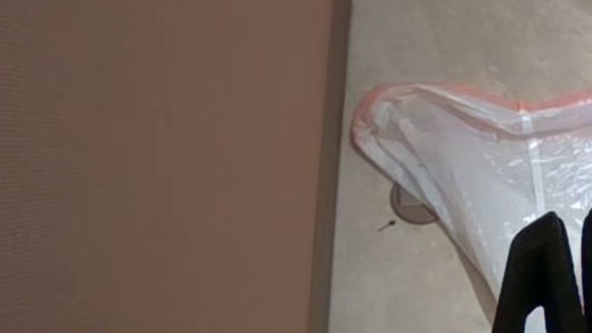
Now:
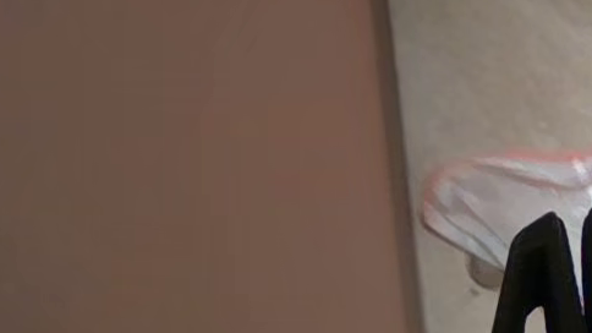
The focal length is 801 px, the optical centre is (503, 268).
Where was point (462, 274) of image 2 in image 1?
[383, 202]
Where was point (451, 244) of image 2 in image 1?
[378, 169]
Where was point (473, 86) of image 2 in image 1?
[431, 15]
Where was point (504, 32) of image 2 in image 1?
out of view
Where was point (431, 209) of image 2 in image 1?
[362, 128]
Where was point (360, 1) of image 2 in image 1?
out of view
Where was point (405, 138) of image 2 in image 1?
[349, 52]
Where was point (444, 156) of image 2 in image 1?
[387, 78]
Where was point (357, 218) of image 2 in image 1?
[286, 109]
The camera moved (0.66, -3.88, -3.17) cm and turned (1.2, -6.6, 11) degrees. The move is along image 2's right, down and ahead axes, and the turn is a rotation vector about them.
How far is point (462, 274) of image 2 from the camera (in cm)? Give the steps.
Same point in image 1: (383, 202)
Lens distortion: small
Corrected for the turn = (383, 202) rotated by (-1.2, 6.6, -11) degrees = (467, 234)
Disparity in y = 234 - 274 = -40 px
Pixels from centre = 234 - 268 = -34 px
Depth = (focal length · move down - pixels from centre · move ahead) / disparity = (801 · (-3.88) - (-34) · (-3.17)) / (-40) = (-3107.88 - 107.78) / (-40) = -3215.66 / (-40) = 80.4 cm
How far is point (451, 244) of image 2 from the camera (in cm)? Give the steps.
Same point in image 1: (378, 169)
Lens distortion: small
Corrected for the turn = (378, 169) rotated by (-1.2, 6.6, -11) degrees = (456, 204)
Disparity in y = 204 - 244 = -40 px
Pixels from centre = 204 - 268 = -64 px
Depth = (focal length · move down - pixels from centre · move ahead) / disparity = (801 · (-3.88) - (-64) · (-3.17)) / (-40) = (-3107.88 - 202.88) / (-40) = -3310.76 / (-40) = 82.8 cm
